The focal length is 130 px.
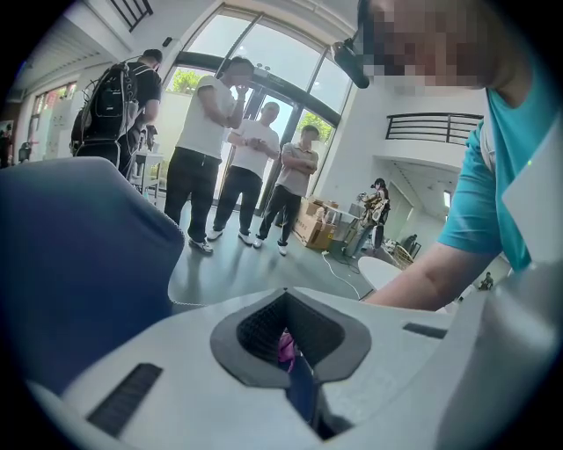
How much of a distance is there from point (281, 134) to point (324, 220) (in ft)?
6.09

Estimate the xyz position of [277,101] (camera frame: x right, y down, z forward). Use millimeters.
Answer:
(-111, -2360, 2052)

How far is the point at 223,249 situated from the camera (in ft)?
4.50

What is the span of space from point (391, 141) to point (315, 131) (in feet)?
8.58

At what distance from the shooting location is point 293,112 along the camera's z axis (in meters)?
2.18

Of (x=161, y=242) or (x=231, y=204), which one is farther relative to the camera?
(x=231, y=204)

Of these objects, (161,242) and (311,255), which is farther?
(311,255)

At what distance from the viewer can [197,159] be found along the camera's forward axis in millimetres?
785

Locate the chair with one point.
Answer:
(78, 256)

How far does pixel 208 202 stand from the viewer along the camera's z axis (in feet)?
3.35

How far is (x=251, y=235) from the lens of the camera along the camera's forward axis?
1.83 m

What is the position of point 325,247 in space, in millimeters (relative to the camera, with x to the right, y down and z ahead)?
(779, 468, 2391)

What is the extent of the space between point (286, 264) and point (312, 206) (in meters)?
1.30

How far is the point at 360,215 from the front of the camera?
2.66 m

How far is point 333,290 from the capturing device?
1.36 m

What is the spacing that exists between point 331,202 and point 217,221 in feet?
6.94

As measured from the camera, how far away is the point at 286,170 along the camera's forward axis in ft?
4.70

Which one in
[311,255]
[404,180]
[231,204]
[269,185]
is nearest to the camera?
[231,204]
